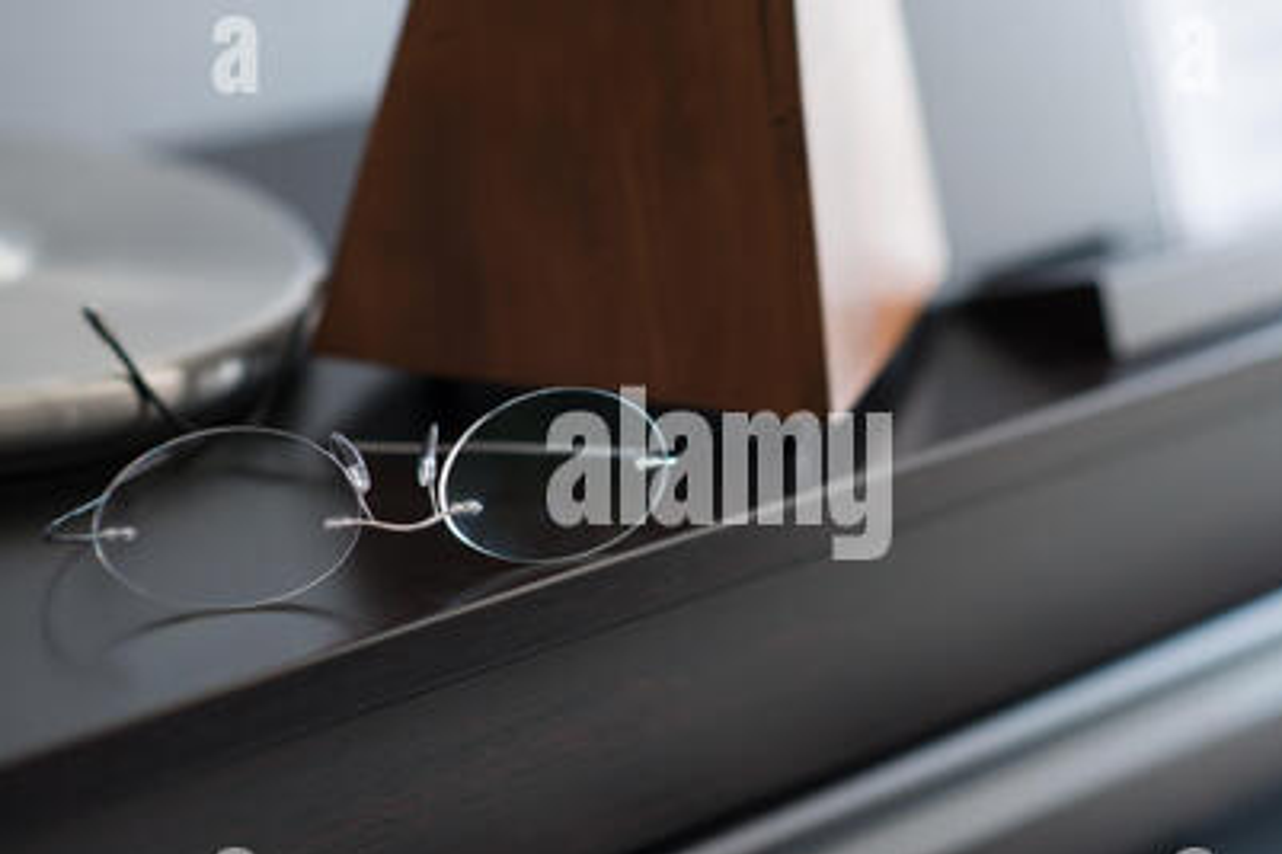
The length of the round lens at (228, 519) is what?
About 5.2 cm
How wide is the eyeglass temple arm at (135, 372) where the fingers would close on it?
About 0.3 cm
distance from camera to the round lens at (228, 519)?
About 52.9 cm
If you stretched a string from the eyeglass temple arm at (135, 372) straight to the eyeglasses at (321, 497), how long would it be?
About 4.5 cm
please estimate depth for the eyeglass temple arm at (135, 372)
About 53.8 cm
